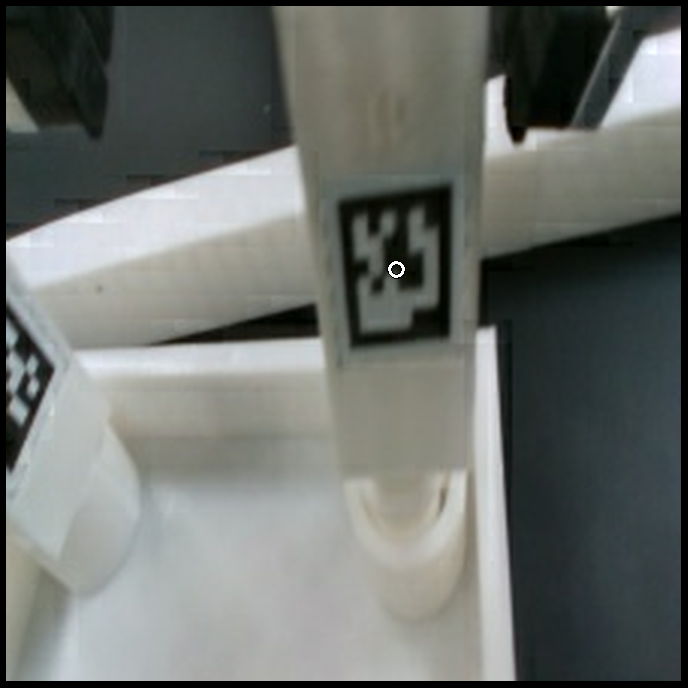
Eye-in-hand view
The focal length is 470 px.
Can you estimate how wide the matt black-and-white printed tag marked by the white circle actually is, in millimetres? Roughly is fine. ~19 mm
